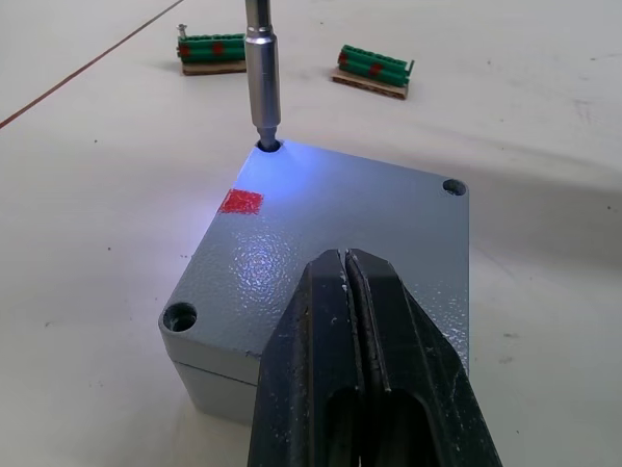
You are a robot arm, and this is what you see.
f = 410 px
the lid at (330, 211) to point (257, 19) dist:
5.8 cm.
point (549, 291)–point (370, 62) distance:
17.6 cm.
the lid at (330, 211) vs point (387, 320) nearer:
Point (387, 320).
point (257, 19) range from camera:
11.1 cm.
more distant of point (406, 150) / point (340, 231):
Point (406, 150).
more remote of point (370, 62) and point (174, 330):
Point (370, 62).
